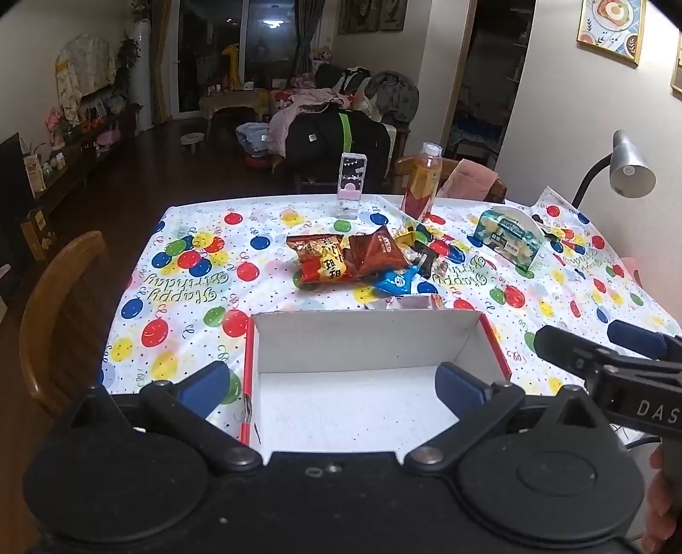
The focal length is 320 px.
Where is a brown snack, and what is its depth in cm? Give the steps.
Location: (375, 252)
Edge pixels: (348, 260), (397, 245)
Apparent size = √((397 − 348)² + (260 − 245)²) = 51 px
Real size ≈ 8.7 cm
Distance from the camera = focal length × real size ÷ apparent size = 320 × 8.7 ÷ 51 = 54.6 cm
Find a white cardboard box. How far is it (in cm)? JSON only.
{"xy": [332, 382], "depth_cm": 39.7}
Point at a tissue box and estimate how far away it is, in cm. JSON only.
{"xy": [505, 229], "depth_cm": 63.2}
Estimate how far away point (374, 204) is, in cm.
76.0
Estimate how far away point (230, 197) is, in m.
2.132
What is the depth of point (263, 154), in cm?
245.5
